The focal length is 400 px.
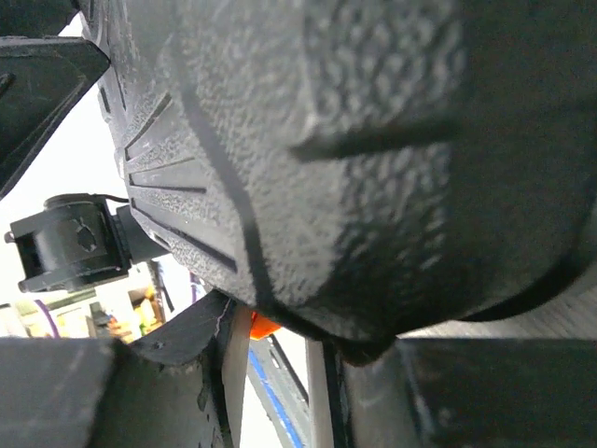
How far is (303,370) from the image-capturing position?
25.7 cm

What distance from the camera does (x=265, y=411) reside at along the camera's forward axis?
0.356 metres

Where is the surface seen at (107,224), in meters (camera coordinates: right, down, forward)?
(-0.185, 0.000, 0.383)

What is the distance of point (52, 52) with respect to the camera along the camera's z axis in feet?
0.482

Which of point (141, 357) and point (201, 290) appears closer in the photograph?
point (141, 357)

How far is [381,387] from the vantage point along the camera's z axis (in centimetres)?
3.7

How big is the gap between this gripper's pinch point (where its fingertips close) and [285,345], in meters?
0.139

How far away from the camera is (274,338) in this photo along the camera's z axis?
290 millimetres

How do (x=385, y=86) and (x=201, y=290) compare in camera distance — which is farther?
(x=201, y=290)

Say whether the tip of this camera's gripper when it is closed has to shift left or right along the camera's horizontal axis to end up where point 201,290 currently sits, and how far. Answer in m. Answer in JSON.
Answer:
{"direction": "left", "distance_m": 0.104}

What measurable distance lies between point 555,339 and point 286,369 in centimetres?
26.6

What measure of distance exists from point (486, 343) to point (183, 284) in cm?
59.3

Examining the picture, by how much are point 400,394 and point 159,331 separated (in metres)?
0.063

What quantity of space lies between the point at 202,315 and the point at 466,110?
0.230 feet

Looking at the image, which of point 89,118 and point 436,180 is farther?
point 89,118

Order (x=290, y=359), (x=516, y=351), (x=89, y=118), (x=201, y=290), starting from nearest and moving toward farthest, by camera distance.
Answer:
(x=516, y=351)
(x=290, y=359)
(x=201, y=290)
(x=89, y=118)

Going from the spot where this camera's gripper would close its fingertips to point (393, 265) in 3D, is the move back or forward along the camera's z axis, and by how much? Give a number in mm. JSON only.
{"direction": "back", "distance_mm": 91}

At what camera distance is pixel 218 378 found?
0.211 ft

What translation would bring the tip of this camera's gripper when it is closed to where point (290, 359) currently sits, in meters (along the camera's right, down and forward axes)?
(0.003, 0.074, 0.123)

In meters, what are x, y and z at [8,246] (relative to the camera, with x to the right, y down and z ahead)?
(-0.273, 0.022, 0.368)

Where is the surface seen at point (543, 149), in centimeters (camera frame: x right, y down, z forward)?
(3.2, -1.0, 5.4)

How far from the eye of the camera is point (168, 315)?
772 millimetres

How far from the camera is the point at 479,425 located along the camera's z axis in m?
0.030

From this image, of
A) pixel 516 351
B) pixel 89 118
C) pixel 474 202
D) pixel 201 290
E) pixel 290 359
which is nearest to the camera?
pixel 516 351

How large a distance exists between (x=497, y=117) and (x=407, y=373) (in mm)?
34

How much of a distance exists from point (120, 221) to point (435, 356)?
39.9 centimetres

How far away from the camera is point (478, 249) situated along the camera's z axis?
2.28 inches
